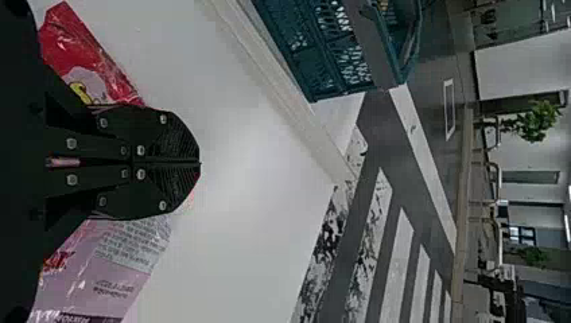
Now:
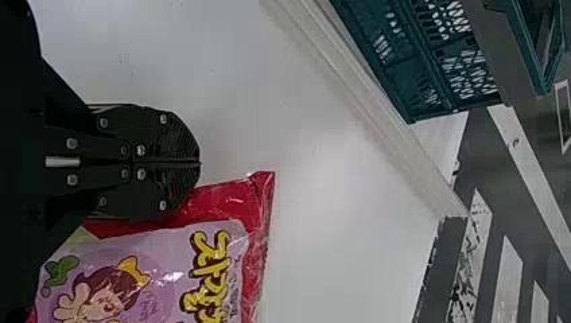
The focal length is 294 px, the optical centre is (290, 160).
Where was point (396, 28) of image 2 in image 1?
[300, 22]
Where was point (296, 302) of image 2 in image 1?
[213, 243]
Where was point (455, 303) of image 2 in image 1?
[360, 266]
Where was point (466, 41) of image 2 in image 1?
[350, 38]
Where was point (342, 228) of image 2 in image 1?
[253, 185]
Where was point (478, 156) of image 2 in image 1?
[383, 140]
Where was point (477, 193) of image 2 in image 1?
[381, 171]
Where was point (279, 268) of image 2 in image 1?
[198, 215]
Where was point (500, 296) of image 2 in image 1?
[395, 258]
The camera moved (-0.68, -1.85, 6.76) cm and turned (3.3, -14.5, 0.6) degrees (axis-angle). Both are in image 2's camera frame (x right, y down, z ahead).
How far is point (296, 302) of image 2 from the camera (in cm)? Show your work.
Same point in image 1: (213, 243)
Lens distortion: small
Without the rotation = (213, 243) rotated by (-3.3, 14.5, -0.6) degrees = (289, 259)
Parallax in y = 259 - 302 = -43 px
Pixels from centre = 259 - 160 = 99 px
Depth = (focal length * move down - pixels from centre * move ahead) / parallax = (294 * (-1.85) - 99 * 6.76) / (-43) = (-543.9 - 669.24) / (-43) = -1213.14 / (-43) = 28.2 cm
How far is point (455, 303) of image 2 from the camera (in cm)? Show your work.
Same point in image 1: (360, 266)
Lens distortion: small
Without the rotation = (360, 266) rotated by (-3.3, 14.5, -0.6) degrees = (450, 297)
Parallax in y = 297 - 303 = -6 px, too small to triangulate
Depth ≈ 198.6 cm
